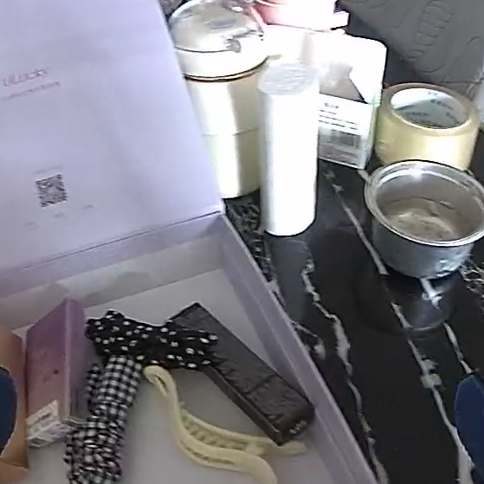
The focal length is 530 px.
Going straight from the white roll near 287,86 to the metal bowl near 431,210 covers 6.5 in.
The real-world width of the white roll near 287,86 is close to 1.7 in.
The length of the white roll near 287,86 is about 5.4 in.
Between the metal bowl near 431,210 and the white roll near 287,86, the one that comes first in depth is the white roll.
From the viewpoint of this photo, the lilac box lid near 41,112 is 14.0 in away.
